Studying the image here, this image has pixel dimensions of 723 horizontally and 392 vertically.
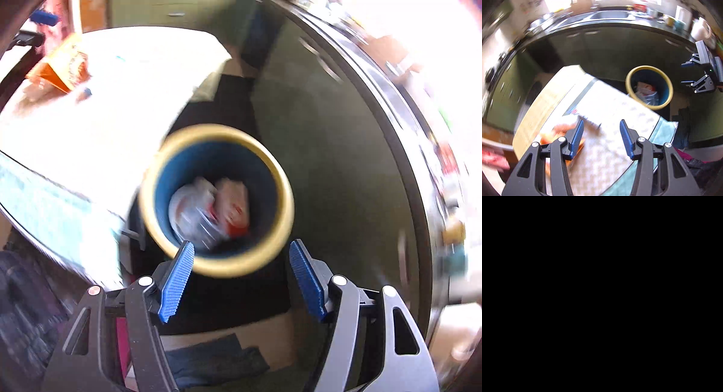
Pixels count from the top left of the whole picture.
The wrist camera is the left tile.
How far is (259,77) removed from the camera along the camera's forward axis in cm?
100.6

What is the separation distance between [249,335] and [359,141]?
97.8 centimetres

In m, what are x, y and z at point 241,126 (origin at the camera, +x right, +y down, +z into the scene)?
(0.016, -0.455, 1.105)

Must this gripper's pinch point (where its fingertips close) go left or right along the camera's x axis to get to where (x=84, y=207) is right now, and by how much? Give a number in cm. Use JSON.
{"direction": "left", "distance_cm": 18.3}

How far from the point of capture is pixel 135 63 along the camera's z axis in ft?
0.821

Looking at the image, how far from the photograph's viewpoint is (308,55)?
53.1 cm

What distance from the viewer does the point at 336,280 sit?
3.14 inches

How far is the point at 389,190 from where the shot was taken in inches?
13.16

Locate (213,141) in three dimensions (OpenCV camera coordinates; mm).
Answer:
(-44, -97, 303)

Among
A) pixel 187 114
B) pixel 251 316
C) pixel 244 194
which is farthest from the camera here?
pixel 187 114

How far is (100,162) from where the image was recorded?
0.604 ft

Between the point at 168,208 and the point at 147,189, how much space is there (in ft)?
0.437

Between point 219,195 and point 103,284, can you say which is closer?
point 103,284

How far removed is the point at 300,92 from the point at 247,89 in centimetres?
77.8

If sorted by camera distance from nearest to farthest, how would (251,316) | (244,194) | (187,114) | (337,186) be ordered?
(244,194), (337,186), (251,316), (187,114)

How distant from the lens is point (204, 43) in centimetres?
31.9

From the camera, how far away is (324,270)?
0.092 meters

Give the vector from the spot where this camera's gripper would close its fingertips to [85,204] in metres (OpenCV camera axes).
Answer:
(-0.183, -0.030, 0.035)

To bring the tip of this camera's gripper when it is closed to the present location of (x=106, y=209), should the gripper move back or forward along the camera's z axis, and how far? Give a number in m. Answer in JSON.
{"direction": "forward", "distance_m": 0.058}

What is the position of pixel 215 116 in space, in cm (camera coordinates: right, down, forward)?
(-15.3, -52.7, 108.9)

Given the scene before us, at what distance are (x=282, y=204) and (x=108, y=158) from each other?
0.261 m

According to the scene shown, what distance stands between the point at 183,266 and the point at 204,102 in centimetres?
124.5

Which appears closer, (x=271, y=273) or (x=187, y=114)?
(x=271, y=273)

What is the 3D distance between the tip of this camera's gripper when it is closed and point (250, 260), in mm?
127

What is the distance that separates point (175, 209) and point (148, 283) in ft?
1.055

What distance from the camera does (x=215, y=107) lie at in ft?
3.660
